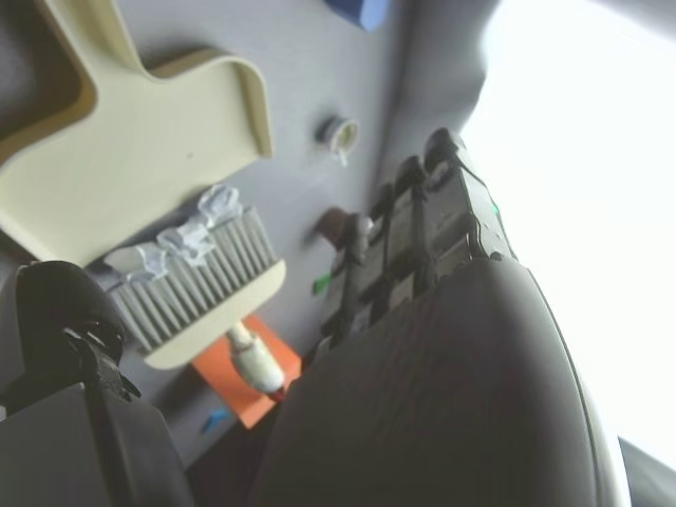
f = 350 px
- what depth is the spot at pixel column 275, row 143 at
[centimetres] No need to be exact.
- around 33 cm
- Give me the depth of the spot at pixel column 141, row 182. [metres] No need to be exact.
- around 0.24 m
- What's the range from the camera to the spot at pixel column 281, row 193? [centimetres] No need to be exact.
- around 38 cm
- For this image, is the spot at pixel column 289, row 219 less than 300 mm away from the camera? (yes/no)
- no
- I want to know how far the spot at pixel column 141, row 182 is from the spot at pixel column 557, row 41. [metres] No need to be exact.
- around 0.36 m
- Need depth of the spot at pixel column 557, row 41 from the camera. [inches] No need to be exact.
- around 12 in
